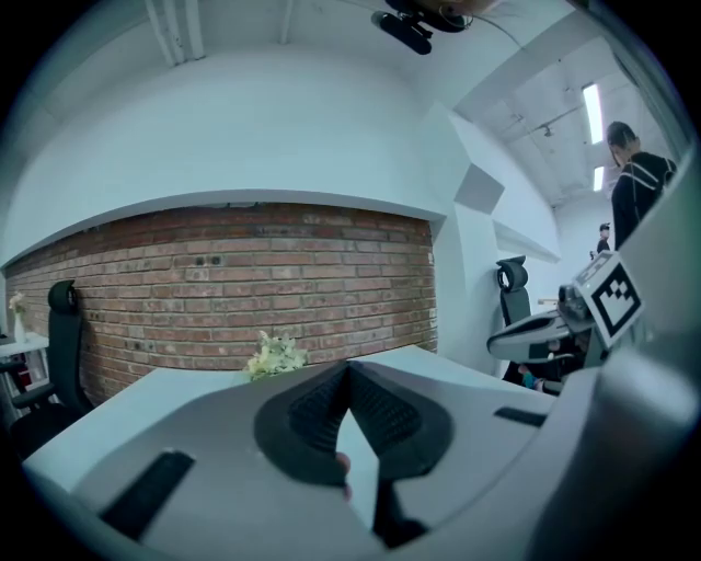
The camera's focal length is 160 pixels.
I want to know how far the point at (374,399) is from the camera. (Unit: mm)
77 millimetres.
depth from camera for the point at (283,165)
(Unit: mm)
509 millimetres.
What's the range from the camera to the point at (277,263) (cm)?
61.7 centimetres.
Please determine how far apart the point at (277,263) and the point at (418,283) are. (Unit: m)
0.687 metres.
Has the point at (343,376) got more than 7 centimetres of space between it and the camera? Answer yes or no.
Yes.
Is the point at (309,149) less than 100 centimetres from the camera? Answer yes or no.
Yes.
